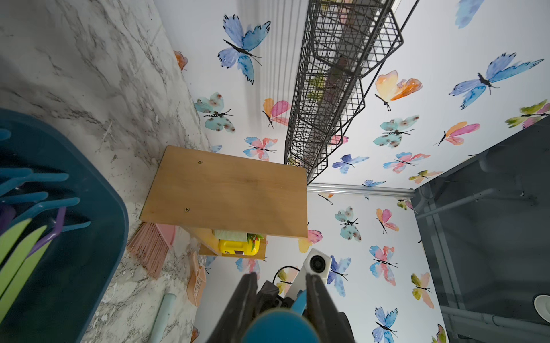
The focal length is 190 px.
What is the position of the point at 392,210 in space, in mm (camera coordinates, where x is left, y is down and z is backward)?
(-539, 158, -904)

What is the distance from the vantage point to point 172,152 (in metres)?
0.40

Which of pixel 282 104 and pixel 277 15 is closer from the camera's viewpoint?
pixel 277 15

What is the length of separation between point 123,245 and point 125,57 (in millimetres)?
243

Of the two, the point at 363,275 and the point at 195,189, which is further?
the point at 363,275

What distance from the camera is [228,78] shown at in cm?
47.6

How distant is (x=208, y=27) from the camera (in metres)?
0.38

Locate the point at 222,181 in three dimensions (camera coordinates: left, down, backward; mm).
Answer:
(112, 12, -391)

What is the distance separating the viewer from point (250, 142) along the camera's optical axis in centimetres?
67.4

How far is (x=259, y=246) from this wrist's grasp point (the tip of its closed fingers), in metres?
0.60

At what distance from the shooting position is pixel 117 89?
0.27 m

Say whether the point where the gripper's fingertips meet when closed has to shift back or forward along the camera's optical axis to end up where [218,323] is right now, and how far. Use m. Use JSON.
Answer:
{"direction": "back", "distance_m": 0.036}

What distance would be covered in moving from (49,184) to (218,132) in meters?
0.49

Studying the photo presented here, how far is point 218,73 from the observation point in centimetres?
46.3

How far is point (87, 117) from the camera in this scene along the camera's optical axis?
22.6cm

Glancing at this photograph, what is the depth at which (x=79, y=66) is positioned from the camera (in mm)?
212

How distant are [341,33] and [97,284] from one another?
488 mm

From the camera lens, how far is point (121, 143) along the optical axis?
28.0 cm

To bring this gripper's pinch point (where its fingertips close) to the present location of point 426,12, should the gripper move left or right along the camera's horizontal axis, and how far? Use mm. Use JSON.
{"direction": "right", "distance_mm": 260}

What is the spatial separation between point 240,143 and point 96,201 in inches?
20.08

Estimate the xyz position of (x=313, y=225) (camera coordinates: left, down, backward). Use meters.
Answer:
(-0.160, 0.211, -0.858)

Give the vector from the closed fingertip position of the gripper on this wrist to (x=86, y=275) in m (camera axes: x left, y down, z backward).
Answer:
(0.188, 0.042, -0.093)

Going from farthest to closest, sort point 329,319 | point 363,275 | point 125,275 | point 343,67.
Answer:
1. point 363,275
2. point 343,67
3. point 125,275
4. point 329,319

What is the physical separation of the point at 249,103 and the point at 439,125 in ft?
1.81

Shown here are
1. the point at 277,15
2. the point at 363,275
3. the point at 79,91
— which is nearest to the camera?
the point at 79,91

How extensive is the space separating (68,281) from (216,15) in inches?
16.74
